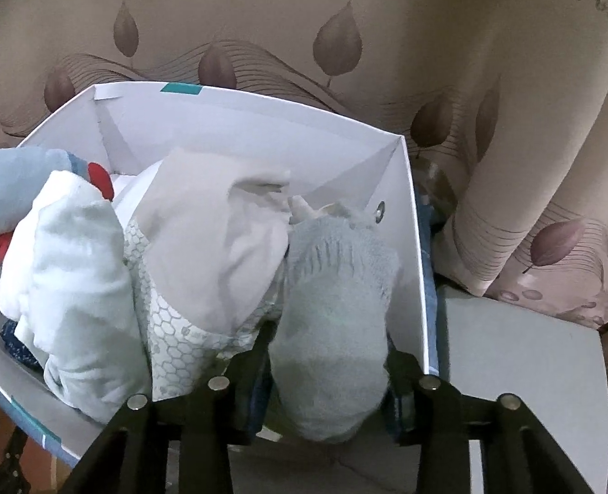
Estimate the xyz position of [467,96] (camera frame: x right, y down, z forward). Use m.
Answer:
(0.183, -0.175, 0.248)

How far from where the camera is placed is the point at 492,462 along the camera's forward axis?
0.139 ft

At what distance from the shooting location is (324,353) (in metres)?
0.080

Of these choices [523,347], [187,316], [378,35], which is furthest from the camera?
[523,347]

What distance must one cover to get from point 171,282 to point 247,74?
310 millimetres

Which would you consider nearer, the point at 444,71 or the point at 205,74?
the point at 444,71

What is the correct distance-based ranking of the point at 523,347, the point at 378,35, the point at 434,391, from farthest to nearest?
the point at 523,347 → the point at 378,35 → the point at 434,391

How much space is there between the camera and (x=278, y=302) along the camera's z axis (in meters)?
0.103

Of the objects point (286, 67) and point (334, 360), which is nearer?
point (334, 360)

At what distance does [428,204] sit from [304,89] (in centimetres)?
23.8

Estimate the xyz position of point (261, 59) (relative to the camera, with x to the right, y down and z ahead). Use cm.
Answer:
(-5.3, -22.2, 27.6)

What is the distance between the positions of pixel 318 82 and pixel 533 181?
0.249 m

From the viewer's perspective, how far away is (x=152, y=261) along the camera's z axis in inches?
3.73

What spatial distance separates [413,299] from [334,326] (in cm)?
5.3

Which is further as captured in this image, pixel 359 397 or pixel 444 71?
pixel 444 71

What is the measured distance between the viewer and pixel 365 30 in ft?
0.708

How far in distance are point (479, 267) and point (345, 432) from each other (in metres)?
0.239

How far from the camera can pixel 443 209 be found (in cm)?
38.1

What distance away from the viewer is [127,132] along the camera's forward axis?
0.730 ft

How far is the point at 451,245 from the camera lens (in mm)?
272

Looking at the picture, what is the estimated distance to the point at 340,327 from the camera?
0.280ft

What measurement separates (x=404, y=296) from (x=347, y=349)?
0.062m

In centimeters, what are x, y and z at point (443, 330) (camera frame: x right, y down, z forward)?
(15.5, 9.2, 27.5)
